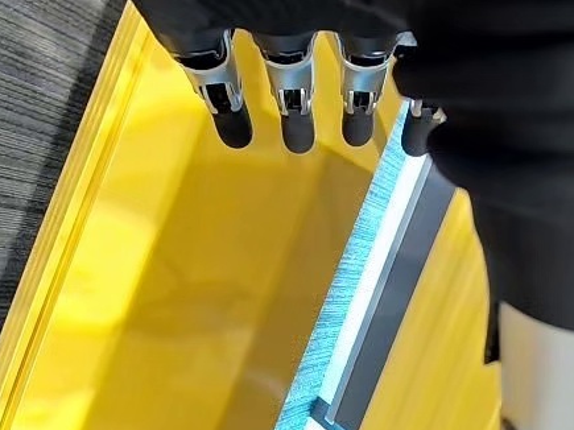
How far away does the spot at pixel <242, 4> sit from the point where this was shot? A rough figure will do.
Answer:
8 cm
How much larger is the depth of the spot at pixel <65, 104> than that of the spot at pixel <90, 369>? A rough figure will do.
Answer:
9 cm
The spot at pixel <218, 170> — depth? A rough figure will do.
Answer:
39 cm
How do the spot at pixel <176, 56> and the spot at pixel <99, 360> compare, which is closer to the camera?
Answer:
the spot at pixel <176, 56>
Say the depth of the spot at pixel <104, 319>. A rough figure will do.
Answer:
36 cm
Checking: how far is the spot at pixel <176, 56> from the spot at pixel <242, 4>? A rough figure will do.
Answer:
4 cm
